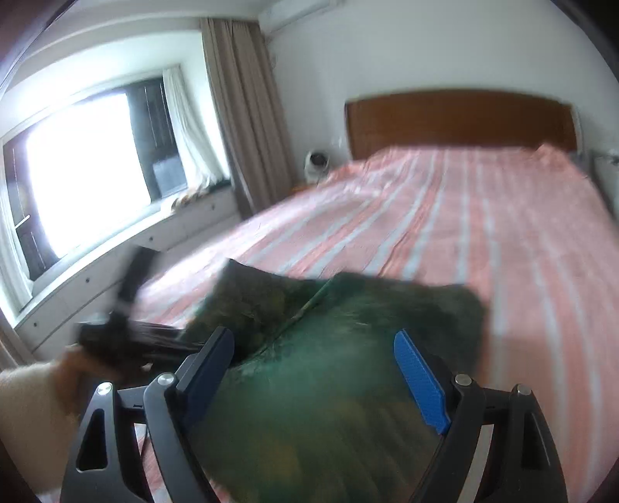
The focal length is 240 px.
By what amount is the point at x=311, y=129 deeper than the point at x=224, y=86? Approx. 1.5 ft
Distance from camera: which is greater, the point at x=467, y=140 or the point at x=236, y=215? The point at x=236, y=215
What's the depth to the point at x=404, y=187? Approx. 3.3 ft
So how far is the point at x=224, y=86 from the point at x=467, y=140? Approx. 6.5 ft
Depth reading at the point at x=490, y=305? Approx. 1.1 ft
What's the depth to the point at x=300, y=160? Approx. 7.4 ft
